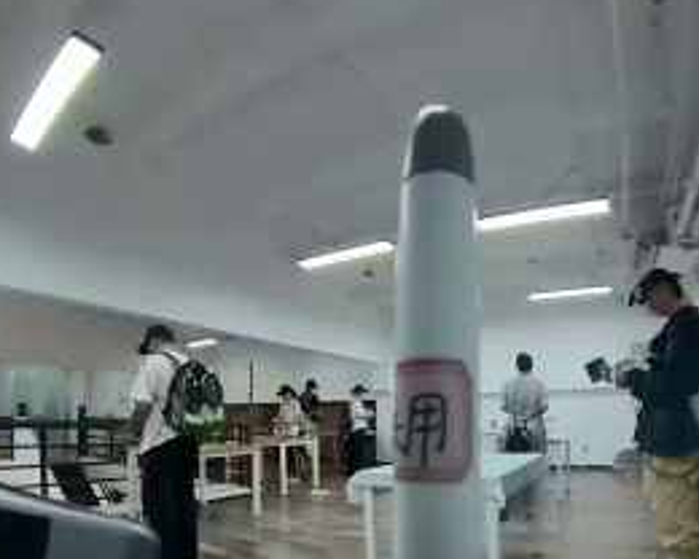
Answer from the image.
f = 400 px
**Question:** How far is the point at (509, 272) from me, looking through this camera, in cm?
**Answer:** around 612.0 centimeters

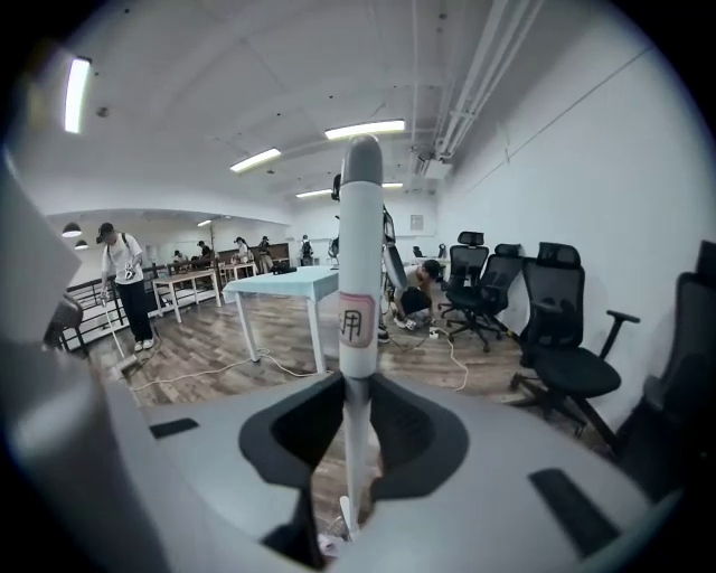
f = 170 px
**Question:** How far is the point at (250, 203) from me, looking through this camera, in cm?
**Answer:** around 417.7 centimeters

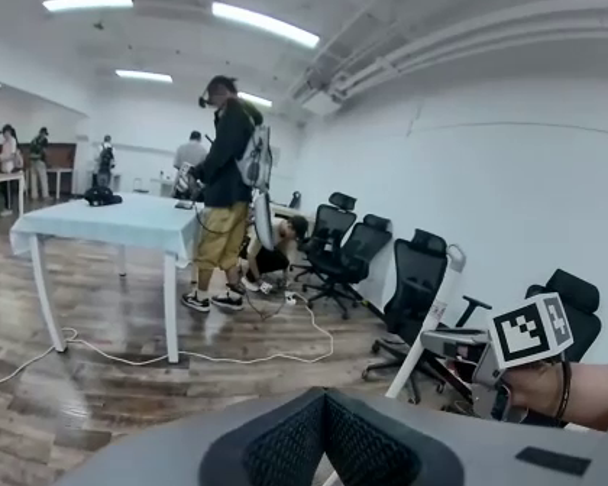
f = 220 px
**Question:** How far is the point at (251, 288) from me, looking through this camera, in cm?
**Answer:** around 218.8 centimeters

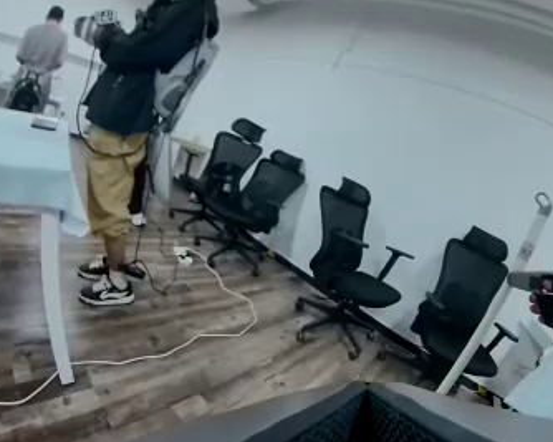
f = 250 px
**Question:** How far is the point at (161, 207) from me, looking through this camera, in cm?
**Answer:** around 291.1 centimeters

